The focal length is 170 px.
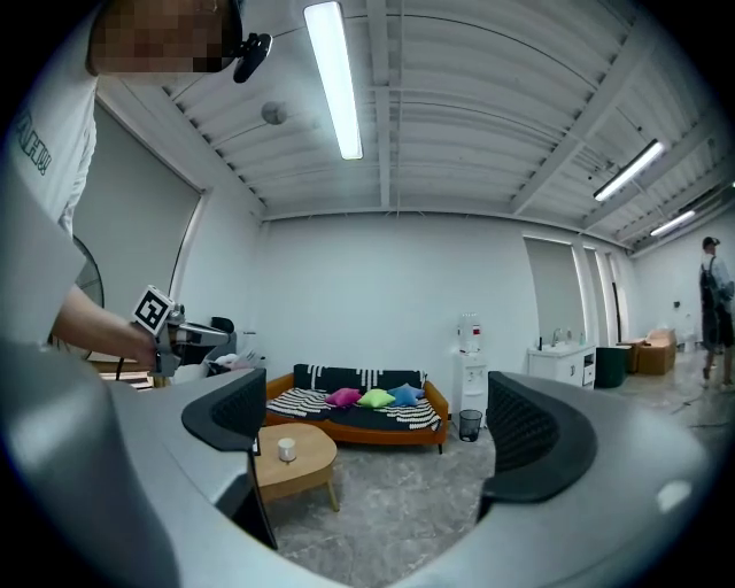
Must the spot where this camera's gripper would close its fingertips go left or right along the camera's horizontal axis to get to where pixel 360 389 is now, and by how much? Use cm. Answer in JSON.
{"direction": "left", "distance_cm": 13.4}

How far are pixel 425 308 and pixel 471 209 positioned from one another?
4.917 feet

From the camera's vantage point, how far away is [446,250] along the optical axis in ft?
7.103

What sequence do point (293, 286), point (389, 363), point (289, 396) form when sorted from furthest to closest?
point (293, 286) > point (389, 363) > point (289, 396)

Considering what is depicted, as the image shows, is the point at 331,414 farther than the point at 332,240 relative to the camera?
No

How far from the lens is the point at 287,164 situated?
1.624m

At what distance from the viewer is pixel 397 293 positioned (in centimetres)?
208.4

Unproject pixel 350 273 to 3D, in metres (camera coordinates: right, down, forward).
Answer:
(-0.277, -0.243, 2.176)

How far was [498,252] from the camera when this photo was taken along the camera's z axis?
2124 millimetres

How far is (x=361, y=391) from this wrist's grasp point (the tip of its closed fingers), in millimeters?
1947

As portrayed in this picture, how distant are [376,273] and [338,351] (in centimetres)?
105.0

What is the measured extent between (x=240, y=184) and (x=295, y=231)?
1.005 metres

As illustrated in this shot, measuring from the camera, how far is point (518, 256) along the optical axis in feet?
6.878

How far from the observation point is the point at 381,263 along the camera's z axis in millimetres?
2179

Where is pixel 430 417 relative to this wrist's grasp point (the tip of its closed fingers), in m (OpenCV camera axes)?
(0.472, 0.959, 1.107)

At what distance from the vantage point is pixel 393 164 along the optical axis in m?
1.684

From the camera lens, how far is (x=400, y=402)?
4.769ft

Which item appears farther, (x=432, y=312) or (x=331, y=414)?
(x=432, y=312)

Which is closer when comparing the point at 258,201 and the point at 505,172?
the point at 505,172

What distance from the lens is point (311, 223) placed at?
7.822ft

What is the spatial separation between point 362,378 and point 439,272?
1561 mm

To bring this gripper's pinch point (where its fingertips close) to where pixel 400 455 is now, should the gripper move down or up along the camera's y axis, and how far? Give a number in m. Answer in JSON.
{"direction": "down", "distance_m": 1.314}

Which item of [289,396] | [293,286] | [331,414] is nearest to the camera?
[331,414]

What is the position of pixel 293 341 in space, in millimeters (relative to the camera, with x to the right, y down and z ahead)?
(-996, 608, 2044)

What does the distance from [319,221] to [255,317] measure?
1642mm

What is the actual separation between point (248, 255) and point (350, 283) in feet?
5.113

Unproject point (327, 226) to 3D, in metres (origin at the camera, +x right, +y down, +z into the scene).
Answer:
(-0.638, -0.943, 2.352)
